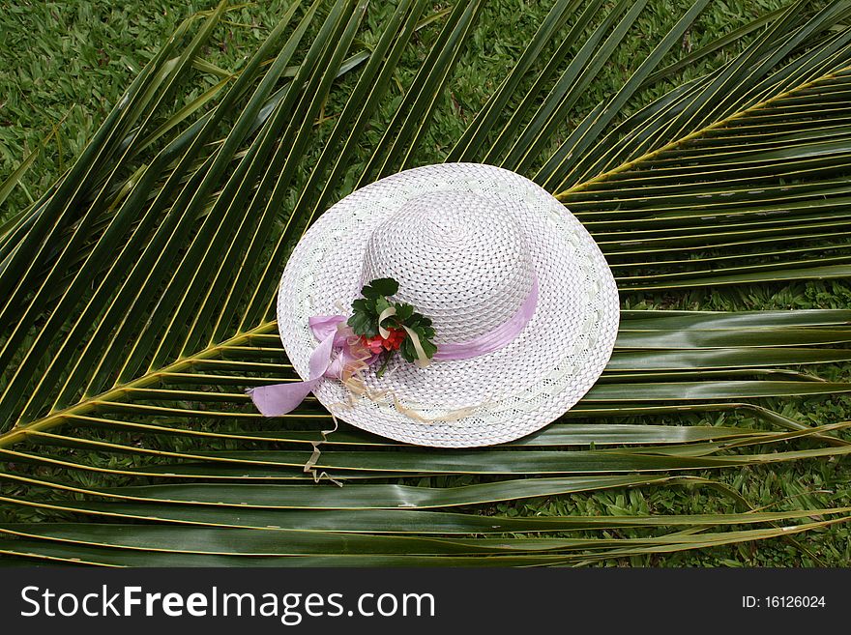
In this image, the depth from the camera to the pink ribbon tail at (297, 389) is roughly 1.21 m.
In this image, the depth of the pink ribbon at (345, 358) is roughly 1.21 m.
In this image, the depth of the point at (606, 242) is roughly 1.28 m.
